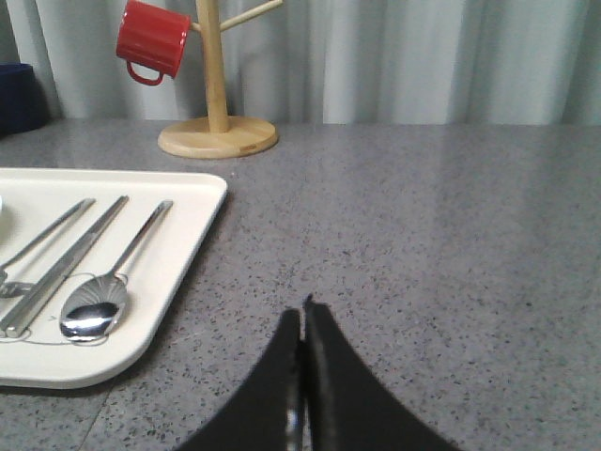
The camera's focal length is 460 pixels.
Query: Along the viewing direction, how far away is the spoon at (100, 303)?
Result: 28 cm
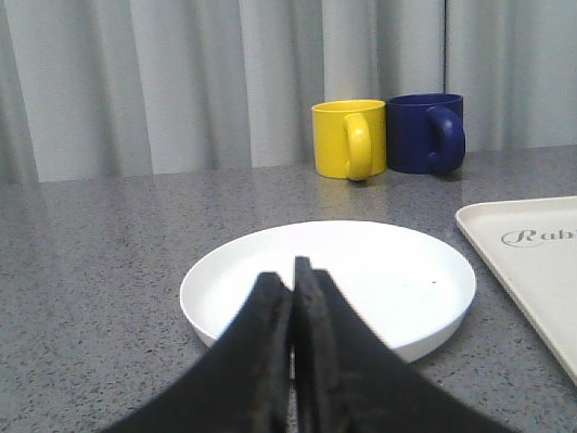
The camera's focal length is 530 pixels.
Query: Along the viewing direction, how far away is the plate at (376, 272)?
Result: 38 cm
